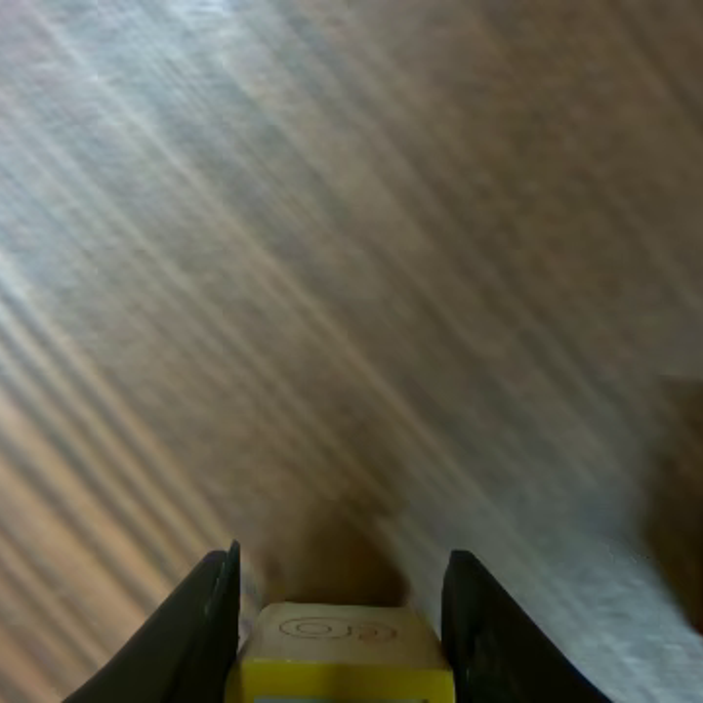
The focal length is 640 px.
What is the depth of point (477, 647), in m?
0.071
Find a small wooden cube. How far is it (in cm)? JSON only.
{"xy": [329, 653], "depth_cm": 8.4}
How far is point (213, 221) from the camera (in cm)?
10.4
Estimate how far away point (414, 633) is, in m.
0.096
